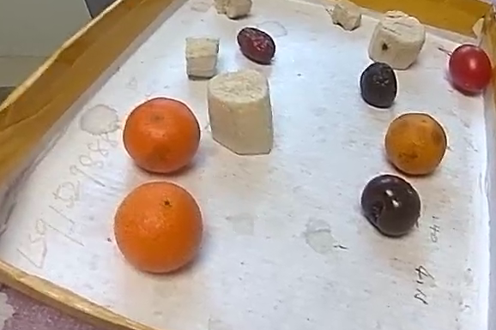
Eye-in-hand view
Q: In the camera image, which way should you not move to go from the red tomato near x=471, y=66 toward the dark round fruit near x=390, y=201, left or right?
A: right
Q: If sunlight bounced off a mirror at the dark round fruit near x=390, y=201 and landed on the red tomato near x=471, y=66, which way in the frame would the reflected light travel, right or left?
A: right
